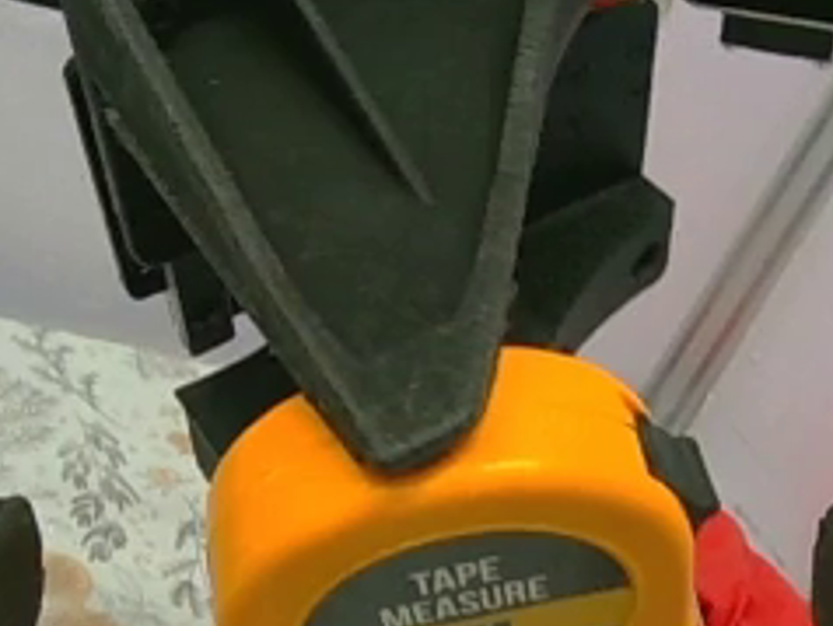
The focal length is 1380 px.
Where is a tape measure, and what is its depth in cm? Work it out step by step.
Pixel: (509, 578)
Endpoints: (216, 594), (678, 496)
Apparent span = √((678 - 216)² + (594 - 496)²) = 472 px
True span ≈ 5.2 cm
Depth = focal length · true span / apparent span = 1380 · 5.2 / 472 = 15.2 cm
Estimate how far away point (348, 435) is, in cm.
14.2
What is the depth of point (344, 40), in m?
0.177
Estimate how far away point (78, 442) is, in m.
0.664
